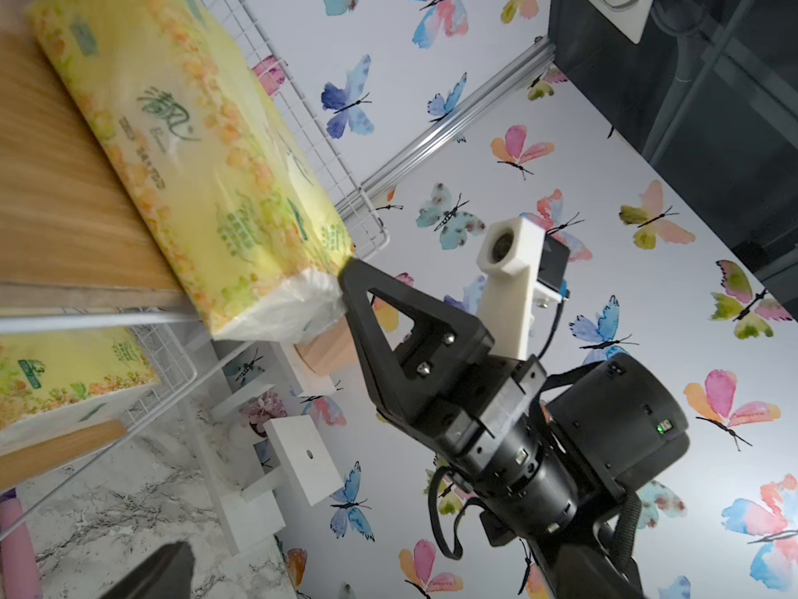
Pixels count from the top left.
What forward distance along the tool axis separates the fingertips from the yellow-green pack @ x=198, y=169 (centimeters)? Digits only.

7.6

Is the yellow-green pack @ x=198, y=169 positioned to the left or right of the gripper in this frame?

left

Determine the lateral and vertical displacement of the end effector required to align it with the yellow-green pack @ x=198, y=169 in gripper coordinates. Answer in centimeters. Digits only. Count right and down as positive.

[-5.8, -7.8]

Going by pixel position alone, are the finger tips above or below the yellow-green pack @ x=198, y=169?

below

